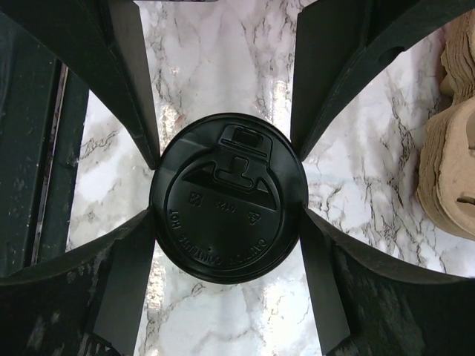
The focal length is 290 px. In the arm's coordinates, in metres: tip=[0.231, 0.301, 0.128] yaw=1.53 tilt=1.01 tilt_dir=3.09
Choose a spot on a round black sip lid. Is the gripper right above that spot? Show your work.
Round black sip lid: pixel (230, 193)
Where the gripper would land: (227, 218)
Gap right in the image: about 0.002 m
Gap up in the image: about 0.012 m
Image right, in the arm's axes = (cos(yaw), sin(yaw)) = (cos(1.53), sin(1.53)) = (0.041, 0.999)
Image up, in the arm's axes = (-sin(yaw), cos(yaw)) = (-0.999, 0.041)
Move = gap right * image right + gap up * image up = 0.002 * (0.041, 0.999) + 0.012 * (-0.999, 0.041) = (-0.012, 0.002) m
Target = tip + move = (0.231, 0.301) + (-0.012, 0.002) = (0.219, 0.303) m
Length of the move = sqrt((-0.012)^2 + 0.002^2) = 0.012 m
Lined up (within 0.02 m)? 0.012 < 0.02, so yes
